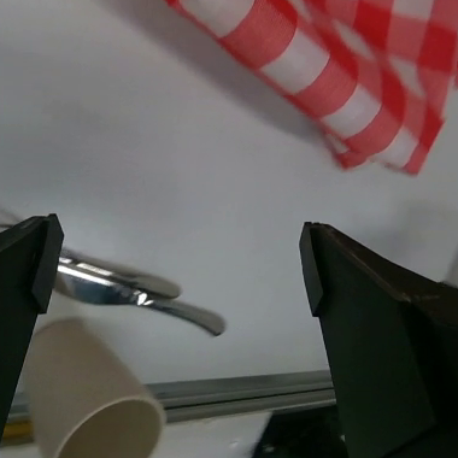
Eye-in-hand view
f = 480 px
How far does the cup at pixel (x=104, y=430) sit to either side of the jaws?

5.9 centimeters to the left.

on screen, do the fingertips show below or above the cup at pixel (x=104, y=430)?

Above.

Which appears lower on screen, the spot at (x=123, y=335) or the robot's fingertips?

The spot at (x=123, y=335).

